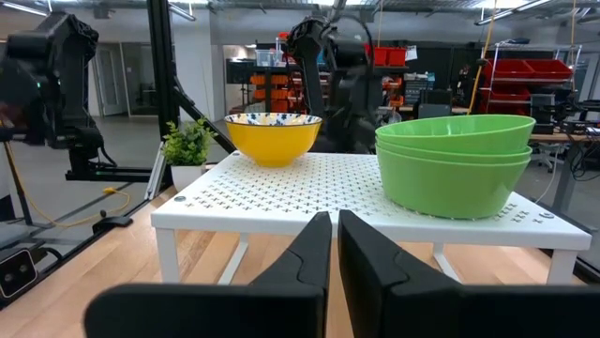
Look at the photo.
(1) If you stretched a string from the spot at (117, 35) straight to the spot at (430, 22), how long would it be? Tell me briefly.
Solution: Somewhere around 14.7 ft.
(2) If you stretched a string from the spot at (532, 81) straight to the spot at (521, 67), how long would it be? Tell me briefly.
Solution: Somewhere around 0.9 ft.
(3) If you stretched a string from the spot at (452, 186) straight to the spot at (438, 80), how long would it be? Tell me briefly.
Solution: Somewhere around 16.5 ft.
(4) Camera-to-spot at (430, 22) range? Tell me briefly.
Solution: Close to 14.8 ft.
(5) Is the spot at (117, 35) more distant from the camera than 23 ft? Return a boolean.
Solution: false
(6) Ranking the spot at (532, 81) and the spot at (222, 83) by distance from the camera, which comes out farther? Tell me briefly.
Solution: The spot at (222, 83) sits farther back.
